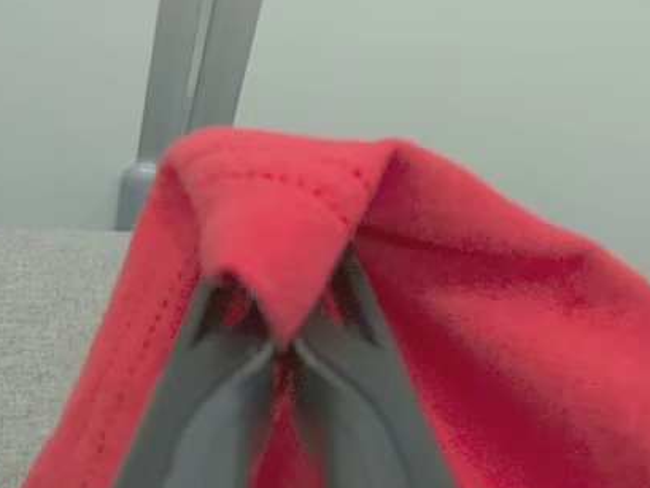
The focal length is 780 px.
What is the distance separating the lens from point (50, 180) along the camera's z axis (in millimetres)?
624

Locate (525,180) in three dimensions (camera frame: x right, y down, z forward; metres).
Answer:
(0.192, -0.063, 0.769)

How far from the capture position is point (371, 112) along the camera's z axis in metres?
0.68

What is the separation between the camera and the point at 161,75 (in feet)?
1.96

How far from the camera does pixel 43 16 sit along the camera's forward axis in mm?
542

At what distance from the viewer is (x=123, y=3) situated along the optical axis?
555 mm

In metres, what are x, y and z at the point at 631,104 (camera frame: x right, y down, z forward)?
(0.288, -0.134, 0.752)

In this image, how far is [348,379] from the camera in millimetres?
75

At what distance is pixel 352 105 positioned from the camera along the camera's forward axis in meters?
0.67

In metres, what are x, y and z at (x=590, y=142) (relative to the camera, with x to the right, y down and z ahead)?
(0.254, -0.100, 0.767)

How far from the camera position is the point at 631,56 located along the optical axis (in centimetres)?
72.0

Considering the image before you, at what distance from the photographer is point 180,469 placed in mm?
66
